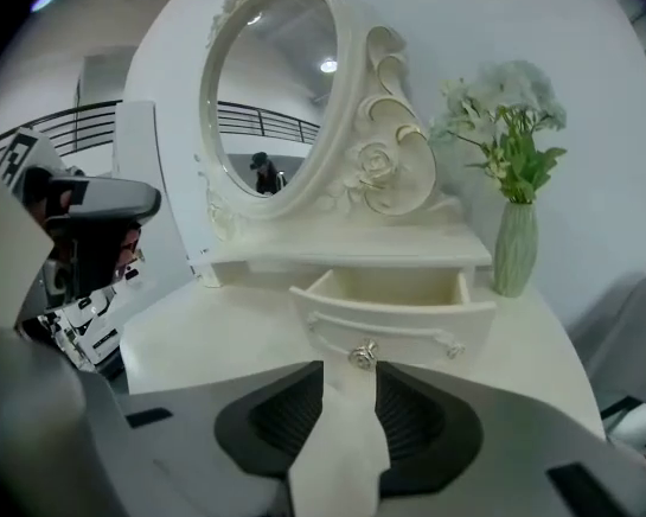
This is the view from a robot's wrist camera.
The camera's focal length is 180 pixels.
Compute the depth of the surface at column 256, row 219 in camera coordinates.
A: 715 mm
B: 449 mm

B

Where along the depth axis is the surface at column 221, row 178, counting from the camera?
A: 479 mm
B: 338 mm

A

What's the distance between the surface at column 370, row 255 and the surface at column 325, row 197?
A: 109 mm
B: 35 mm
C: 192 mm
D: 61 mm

C

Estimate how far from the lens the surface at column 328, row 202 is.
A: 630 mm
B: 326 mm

B

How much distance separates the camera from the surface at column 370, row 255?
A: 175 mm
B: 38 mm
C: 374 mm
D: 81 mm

A

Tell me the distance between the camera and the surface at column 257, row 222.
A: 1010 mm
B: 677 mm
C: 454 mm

C

